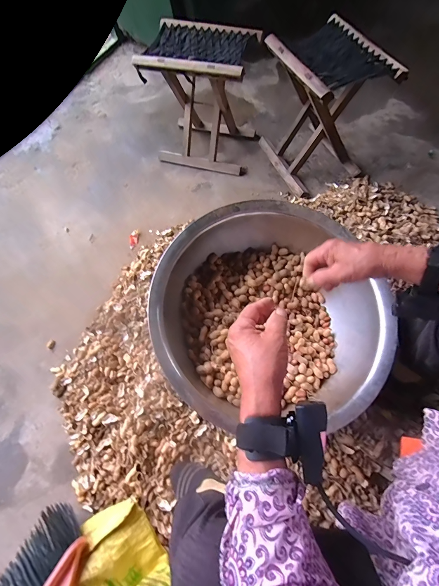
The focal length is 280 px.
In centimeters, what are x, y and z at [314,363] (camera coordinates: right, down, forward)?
(19.8, 14.6, 58.8)

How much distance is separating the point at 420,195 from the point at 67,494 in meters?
1.268

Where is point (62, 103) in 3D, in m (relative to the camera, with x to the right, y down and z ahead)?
(-0.642, -0.774, 1.152)

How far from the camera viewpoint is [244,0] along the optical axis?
131.9 centimetres

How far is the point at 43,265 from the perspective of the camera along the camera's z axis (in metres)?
0.909

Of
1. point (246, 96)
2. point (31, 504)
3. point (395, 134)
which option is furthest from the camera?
point (246, 96)

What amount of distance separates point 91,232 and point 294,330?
0.732 m

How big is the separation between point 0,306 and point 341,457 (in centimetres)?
100.8

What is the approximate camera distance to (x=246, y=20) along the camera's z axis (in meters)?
1.362

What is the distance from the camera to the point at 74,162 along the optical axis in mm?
1061

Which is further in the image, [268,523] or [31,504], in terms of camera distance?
[31,504]

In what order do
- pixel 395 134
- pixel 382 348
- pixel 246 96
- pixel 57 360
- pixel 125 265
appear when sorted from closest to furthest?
1. pixel 382 348
2. pixel 57 360
3. pixel 125 265
4. pixel 395 134
5. pixel 246 96

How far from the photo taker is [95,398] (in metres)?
0.709

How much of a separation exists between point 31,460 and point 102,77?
1479 millimetres

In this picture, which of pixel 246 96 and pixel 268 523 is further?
pixel 246 96

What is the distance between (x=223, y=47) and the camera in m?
0.799

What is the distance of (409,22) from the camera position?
3.559 feet

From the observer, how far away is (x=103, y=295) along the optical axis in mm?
855

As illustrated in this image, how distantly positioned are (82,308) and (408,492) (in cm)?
84.4

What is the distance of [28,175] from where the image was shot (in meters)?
1.045

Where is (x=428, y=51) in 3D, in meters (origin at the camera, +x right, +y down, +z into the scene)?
(0.828, -0.956, 1.118)

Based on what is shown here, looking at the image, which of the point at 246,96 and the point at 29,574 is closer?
the point at 29,574

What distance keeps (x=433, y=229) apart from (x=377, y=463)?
615 millimetres
